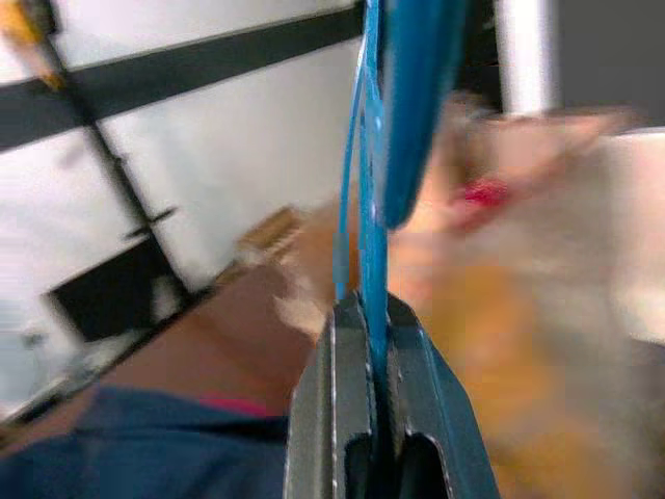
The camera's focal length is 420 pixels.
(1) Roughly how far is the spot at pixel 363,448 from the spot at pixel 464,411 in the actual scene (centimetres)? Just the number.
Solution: 1.9
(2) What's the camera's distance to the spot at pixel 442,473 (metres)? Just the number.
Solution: 0.062
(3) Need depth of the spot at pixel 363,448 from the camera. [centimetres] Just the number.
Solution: 6.6
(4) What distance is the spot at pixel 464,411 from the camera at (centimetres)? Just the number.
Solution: 7.1
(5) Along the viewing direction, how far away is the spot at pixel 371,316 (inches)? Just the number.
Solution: 3.2
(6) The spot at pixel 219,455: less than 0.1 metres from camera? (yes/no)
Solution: no
